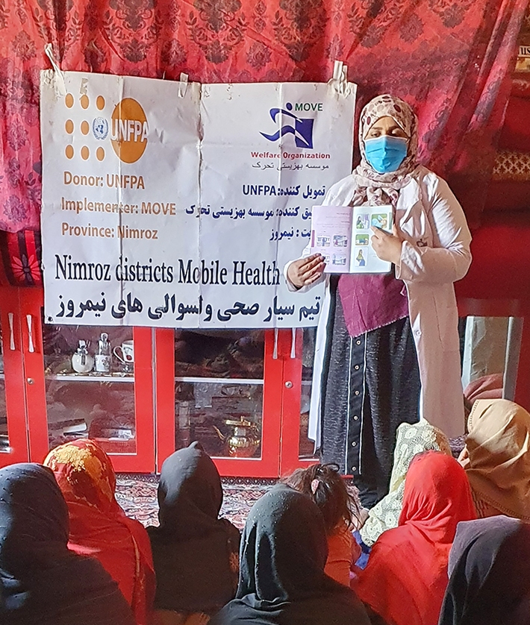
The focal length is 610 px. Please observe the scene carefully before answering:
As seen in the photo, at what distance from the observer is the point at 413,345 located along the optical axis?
1.86m

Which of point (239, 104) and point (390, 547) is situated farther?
point (239, 104)

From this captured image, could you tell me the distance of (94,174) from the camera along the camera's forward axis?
2.02m

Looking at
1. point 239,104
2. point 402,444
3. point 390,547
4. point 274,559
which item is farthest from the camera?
point 239,104

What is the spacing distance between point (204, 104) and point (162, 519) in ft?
4.28

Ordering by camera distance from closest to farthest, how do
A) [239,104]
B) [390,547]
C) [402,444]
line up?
[390,547] → [402,444] → [239,104]

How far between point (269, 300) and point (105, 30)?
102cm

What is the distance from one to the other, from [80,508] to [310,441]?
1189 millimetres

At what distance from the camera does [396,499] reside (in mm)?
1583

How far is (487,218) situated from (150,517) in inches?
57.7

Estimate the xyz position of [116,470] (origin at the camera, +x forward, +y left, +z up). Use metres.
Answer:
(2.32, 0.56, -0.60)

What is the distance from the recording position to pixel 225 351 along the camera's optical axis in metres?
2.27

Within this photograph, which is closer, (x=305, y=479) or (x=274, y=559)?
(x=274, y=559)

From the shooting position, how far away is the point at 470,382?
2211mm

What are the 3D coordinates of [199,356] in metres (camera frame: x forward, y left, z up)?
(2.27, 0.24, -0.17)

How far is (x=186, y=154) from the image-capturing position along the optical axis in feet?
6.63

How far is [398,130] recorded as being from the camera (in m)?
1.76

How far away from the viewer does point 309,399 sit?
2293 millimetres

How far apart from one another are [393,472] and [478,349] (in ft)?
2.24

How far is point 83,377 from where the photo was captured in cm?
228

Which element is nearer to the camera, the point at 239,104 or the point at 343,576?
the point at 343,576

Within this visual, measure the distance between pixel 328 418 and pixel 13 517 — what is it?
3.63ft

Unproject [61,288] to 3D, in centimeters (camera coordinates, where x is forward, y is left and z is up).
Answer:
(211, 70, 8)
